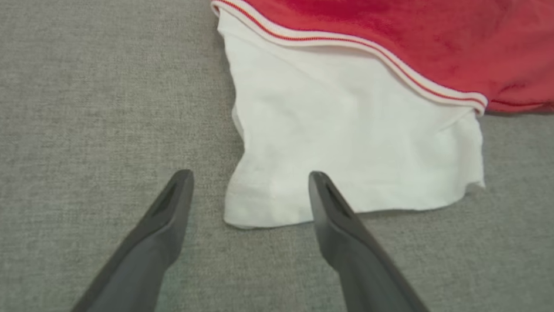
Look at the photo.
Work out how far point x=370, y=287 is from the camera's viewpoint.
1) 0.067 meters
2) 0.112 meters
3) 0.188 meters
1
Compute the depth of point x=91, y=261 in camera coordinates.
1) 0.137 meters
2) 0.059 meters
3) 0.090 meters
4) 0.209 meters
3
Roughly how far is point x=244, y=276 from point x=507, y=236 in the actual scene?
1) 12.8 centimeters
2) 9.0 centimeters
1
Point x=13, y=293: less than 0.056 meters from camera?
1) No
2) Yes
1
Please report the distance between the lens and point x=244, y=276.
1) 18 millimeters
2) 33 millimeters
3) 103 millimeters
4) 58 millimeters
3
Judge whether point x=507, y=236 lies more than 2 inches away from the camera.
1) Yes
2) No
1
